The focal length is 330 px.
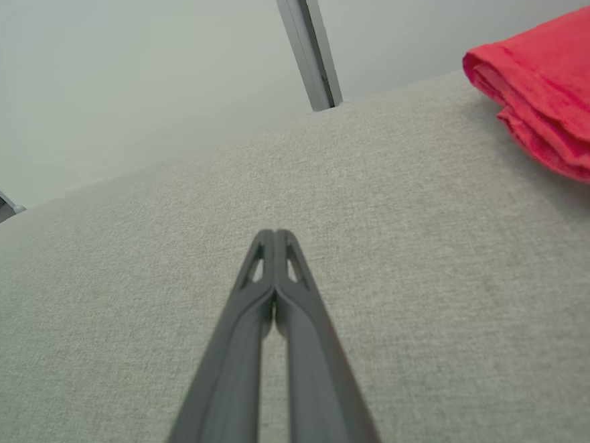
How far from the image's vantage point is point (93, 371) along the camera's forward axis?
0.628 ft

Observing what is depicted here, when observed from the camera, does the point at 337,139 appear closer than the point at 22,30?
Yes

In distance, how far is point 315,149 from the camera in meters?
0.298

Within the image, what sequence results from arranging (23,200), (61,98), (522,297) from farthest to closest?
(23,200), (61,98), (522,297)

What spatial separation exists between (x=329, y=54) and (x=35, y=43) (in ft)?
1.969

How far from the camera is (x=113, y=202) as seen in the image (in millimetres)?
376

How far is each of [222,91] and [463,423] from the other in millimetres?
677

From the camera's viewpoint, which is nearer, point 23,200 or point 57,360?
point 57,360

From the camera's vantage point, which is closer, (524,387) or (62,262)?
(524,387)

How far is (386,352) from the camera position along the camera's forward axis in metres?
0.145

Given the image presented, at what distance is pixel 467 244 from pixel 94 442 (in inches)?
8.60

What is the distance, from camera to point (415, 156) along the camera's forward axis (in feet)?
0.782

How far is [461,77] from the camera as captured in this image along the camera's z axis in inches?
12.71

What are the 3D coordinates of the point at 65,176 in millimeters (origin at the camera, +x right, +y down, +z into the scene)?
(-634, -125, 865)

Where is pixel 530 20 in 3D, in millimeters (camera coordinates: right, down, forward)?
(383, -327, 533)

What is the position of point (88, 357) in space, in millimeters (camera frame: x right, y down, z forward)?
(-132, 87, 200)

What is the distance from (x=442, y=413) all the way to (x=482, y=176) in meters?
0.139

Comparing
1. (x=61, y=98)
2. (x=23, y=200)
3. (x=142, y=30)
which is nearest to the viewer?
(x=142, y=30)

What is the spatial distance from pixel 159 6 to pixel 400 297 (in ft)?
2.171

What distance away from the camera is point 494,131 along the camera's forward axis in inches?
9.10

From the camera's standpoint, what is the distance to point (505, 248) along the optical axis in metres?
0.162

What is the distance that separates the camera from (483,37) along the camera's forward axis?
0.558 metres

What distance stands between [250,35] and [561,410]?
65.1 cm
